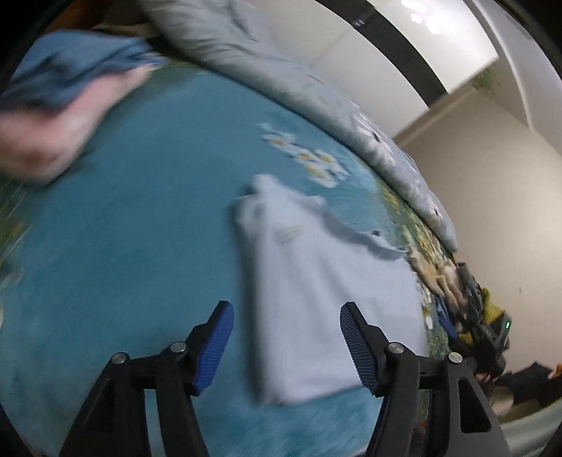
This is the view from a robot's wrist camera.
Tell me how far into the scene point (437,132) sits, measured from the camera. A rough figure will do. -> about 236 cm
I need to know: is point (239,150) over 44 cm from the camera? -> nope
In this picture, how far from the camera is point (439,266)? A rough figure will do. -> about 59 cm
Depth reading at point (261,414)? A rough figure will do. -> about 14 cm
